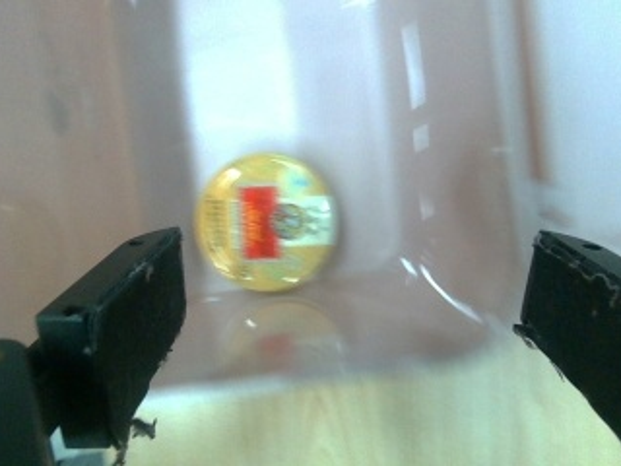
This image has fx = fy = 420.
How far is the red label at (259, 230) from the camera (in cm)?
22.2
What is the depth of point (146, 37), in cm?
22.9
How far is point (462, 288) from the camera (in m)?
0.243
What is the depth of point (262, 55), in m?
0.232
